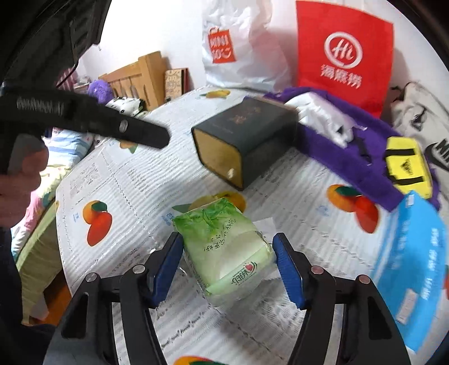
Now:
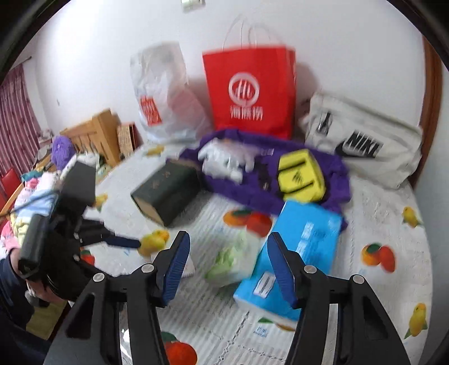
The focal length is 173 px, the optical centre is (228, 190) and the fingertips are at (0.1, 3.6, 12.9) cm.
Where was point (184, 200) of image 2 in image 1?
[277, 153]
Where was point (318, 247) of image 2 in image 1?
[442, 258]
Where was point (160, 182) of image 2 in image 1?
[246, 117]
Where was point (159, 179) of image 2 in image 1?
[244, 114]
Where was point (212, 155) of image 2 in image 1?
[308, 108]
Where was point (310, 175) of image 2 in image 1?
[420, 169]
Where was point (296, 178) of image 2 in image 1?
[406, 168]
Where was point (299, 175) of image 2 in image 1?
[408, 164]
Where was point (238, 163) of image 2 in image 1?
[338, 128]
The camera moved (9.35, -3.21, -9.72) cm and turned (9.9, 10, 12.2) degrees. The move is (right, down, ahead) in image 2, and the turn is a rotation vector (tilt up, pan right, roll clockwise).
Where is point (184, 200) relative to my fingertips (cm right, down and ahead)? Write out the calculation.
In image 1: (277, 153)
Lens distortion: small
Without the rotation = (277, 153) rotated by (-9.9, -10, -12.2) degrees = (240, 178)
Shift in x = 240 - 184 = 56 px
Pixels from centre = 240 - 228 = 12 px
Depth = (focal length * move right - pixels from centre * move ahead) / shift = (173 * 9.35 - 12 * (-9.72)) / 56 = (1617.55 - (-116.64)) / 56 = 1734.19 / 56 = 31.0 cm
Right of the camera = (x - centre x) * depth / focal length = (184 - 228) * 31.0 / 173 = -7.9 cm
Down from the camera = (y - centre y) * depth / focal length = (200 - 190) * 31.0 / 173 = 1.8 cm
Offset = (right, down, depth) - fingertips = (-7.9, 1.8, 31.0) - (0.1, 3.6, 12.9) = (-8.0, -1.8, 18.1) cm
Between the fingers? no
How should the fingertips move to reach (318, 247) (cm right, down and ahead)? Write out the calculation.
In image 1: (442, 258)
Lens distortion: too large to triangulate
Estimated depth ≈ 17.1 cm
Right of the camera ≈ 10.4 cm
Down from the camera ≈ 6.5 cm
Offset = (right, down, depth) - fingertips = (10.4, 6.5, 17.1) - (0.1, 3.6, 12.9) = (10.3, 2.9, 4.2) cm
Between the fingers? no
